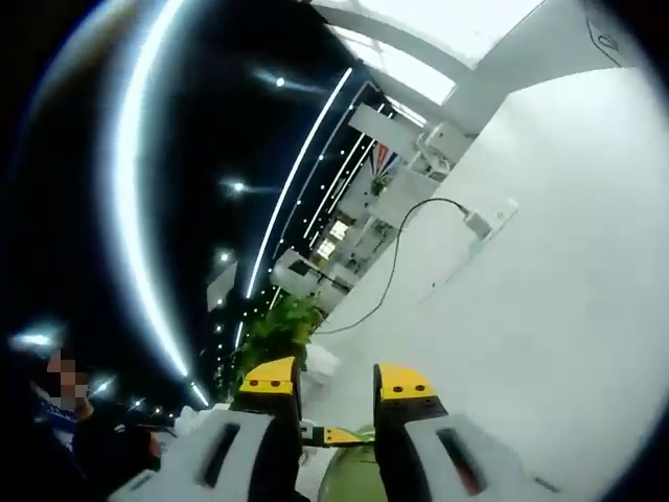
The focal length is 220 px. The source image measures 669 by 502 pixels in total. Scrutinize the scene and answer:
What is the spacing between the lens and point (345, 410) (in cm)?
42.0

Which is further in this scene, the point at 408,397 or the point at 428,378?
the point at 428,378

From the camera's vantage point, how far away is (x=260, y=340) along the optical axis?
1.872 ft

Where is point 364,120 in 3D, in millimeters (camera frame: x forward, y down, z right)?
(4418, -3219, 385)

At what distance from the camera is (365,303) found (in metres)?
0.868

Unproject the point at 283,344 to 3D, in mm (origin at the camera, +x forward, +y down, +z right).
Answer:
(578, 243, -182)

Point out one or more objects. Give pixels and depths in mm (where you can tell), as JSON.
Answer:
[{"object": "green lid", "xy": [350, 480]}, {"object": "plug", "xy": [481, 223], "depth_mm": 344}]

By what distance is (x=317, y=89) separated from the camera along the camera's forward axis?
2905 millimetres

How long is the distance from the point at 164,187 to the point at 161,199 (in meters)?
0.145

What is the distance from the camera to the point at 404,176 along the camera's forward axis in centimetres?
142.1

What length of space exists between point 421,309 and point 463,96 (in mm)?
2625

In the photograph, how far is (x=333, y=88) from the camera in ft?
10.449

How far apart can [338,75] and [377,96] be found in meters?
1.642

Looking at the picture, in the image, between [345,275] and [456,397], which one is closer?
[456,397]

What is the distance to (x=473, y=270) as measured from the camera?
1.113ft

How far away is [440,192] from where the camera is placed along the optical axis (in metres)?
0.812

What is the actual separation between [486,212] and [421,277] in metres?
0.228

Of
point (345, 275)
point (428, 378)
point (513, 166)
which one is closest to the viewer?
point (428, 378)
